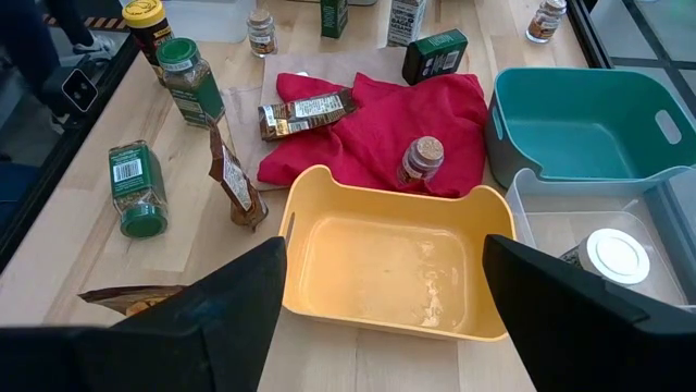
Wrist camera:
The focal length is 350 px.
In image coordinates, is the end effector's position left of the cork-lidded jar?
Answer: yes
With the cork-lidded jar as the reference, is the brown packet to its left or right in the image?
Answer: left
